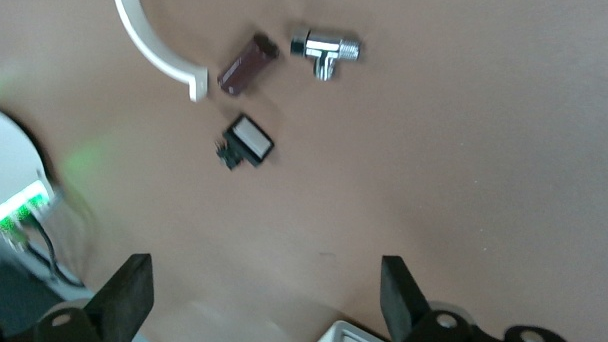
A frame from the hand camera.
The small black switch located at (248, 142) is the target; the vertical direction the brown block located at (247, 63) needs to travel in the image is down.
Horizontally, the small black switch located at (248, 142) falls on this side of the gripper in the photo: left
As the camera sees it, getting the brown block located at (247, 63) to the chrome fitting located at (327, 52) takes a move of 6.9 cm right, 0.6 cm up and 2.1 cm back.
